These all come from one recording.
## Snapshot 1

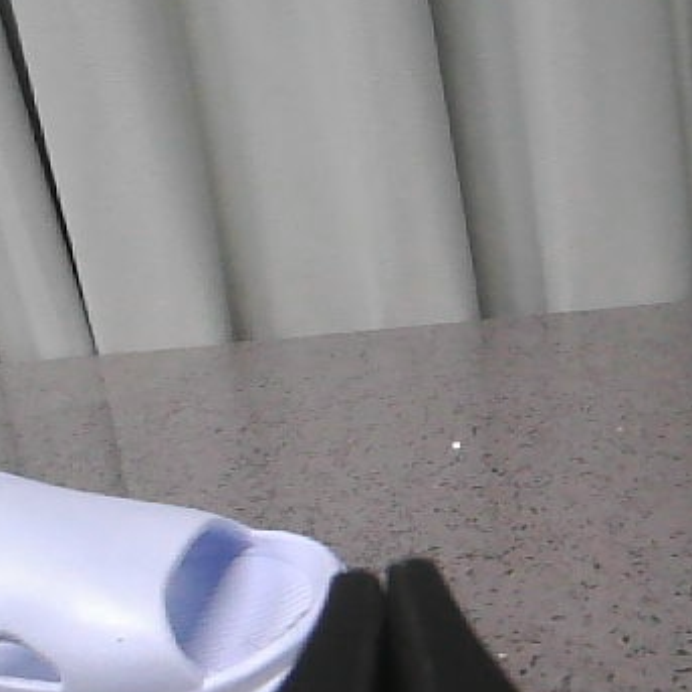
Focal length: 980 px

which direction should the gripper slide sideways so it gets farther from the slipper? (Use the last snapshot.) Right
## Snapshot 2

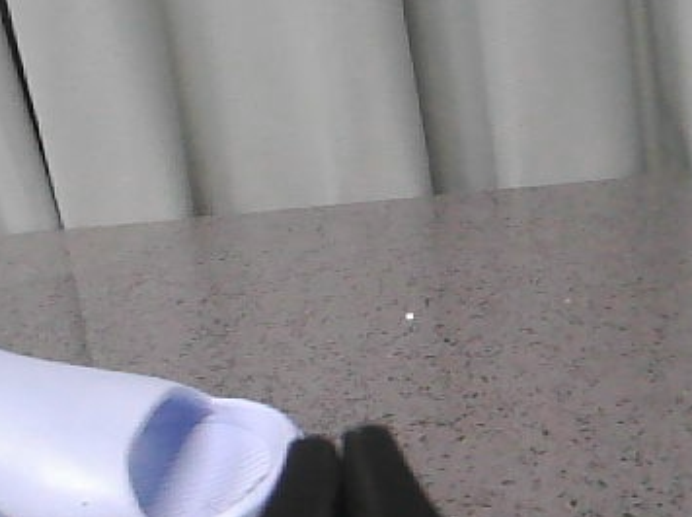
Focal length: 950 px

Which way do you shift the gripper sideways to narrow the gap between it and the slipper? Left
